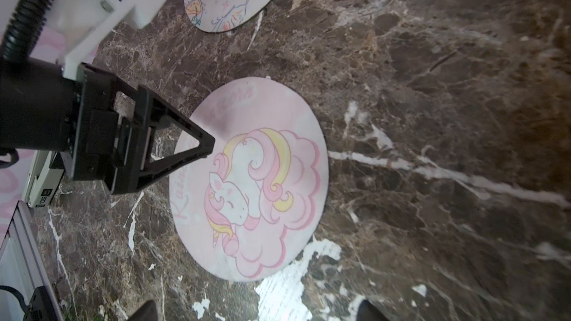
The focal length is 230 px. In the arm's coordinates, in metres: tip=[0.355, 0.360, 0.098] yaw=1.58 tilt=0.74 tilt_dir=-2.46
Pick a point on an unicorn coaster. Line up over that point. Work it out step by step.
Unicorn coaster: at (247, 196)
Going straight down, the gripper lands at: (320, 242)
Error right in the picture ≈ -0.067 m
Error up in the picture ≈ 0.031 m
Picture right, in the arm's axes = (cos(yaw), sin(yaw)) = (cos(1.58), sin(1.58)) = (-0.009, 1.000)
Picture up, in the arm's axes = (-sin(yaw), cos(yaw)) = (-1.000, -0.009)
Move = error right × picture right + error up × picture up = -0.067 × (-0.009, 1.000) + 0.031 × (-1.000, -0.009) = (-0.030, -0.067) m
Goal = tip + move = (0.355, 0.360) + (-0.030, -0.067) = (0.325, 0.293) m
Length of the move = √((-0.030)² + (-0.067)²) = 0.073 m
Lined up already (within 0.02 m)? 0.073 ≥ 0.02, so no
